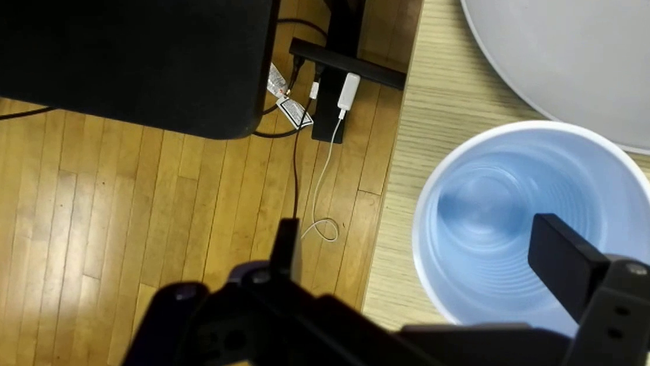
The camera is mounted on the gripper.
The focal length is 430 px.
Q1. Which lies at the greater depth: the point at (644, 182) or the blue cup near (483, 276)?
A1. The blue cup near (483, 276)

Q2. Which is farther away in this picture, the point at (233, 0) or the point at (24, 232)?
A2. The point at (24, 232)

Q3. From this vantage point, how far off is the point at (88, 106), in centimeters?
A3. ~27.0 centimeters

Q4. what depth is the point at (339, 276) at
[centimeters]
A4. ~103.5 centimeters

Q5. Which is further into the scene, the point at (186, 182) or the point at (626, 211)?
A5. The point at (186, 182)

